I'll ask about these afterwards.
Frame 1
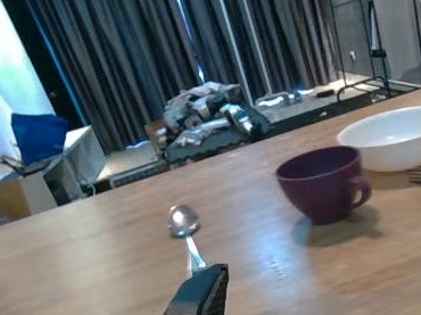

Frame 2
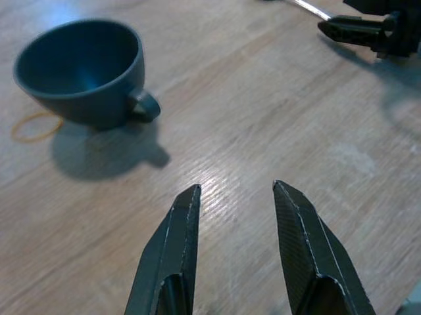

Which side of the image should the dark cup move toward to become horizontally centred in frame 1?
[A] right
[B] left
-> [B] left
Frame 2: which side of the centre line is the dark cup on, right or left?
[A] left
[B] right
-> [A] left
